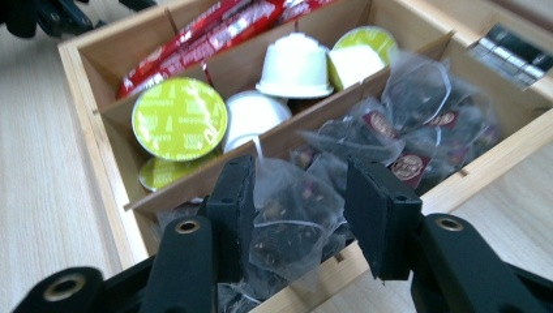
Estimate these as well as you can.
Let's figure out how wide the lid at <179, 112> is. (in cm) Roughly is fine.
about 5cm
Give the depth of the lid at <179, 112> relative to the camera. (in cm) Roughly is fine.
about 16cm
